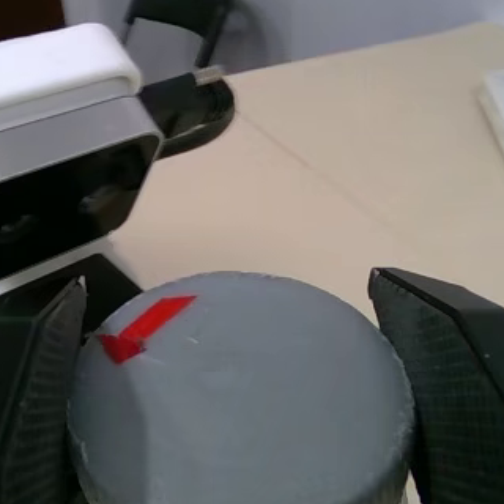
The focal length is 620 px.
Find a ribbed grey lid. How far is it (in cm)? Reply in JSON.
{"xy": [241, 449], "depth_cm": 7.4}
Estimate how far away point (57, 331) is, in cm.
8.2
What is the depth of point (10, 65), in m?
0.11
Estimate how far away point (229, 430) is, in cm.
7.6
